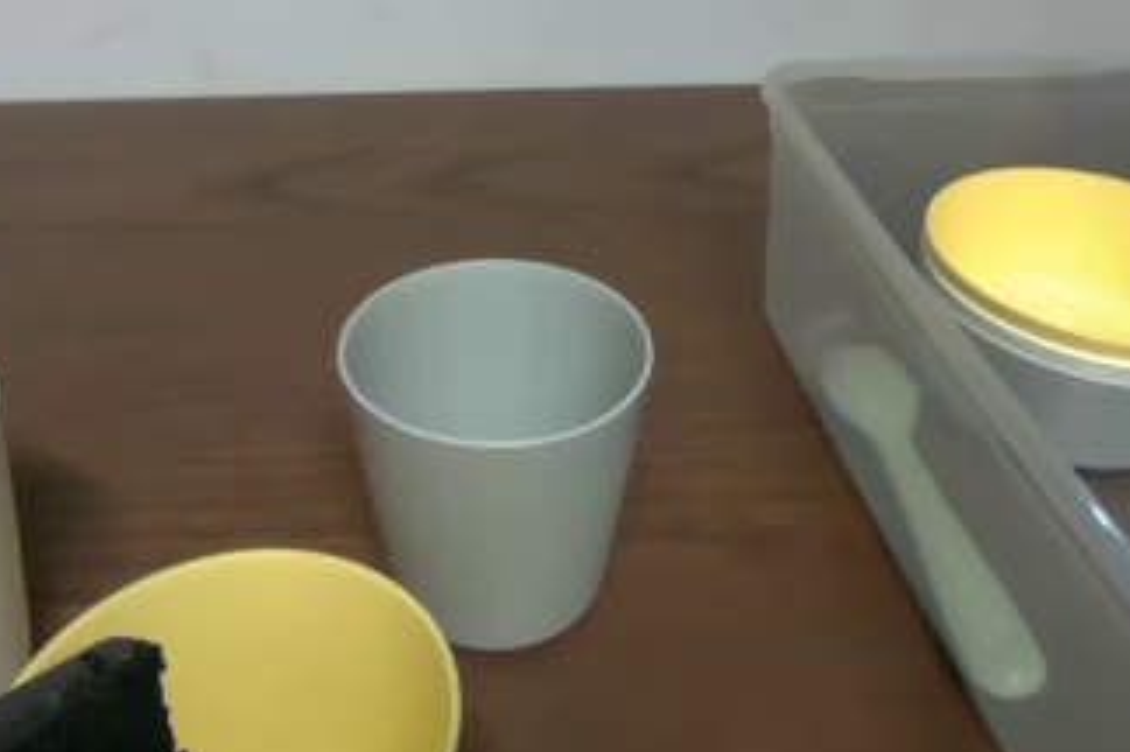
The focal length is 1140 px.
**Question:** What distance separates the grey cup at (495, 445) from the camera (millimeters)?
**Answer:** About 252 mm.

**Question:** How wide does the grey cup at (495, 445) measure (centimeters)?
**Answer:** About 6.7 cm.

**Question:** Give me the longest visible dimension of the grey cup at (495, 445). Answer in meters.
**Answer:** About 0.104 m.

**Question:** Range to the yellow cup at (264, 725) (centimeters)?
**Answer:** About 23.4 cm.

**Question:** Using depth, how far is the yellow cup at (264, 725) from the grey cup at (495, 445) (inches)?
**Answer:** About 2.9 in.

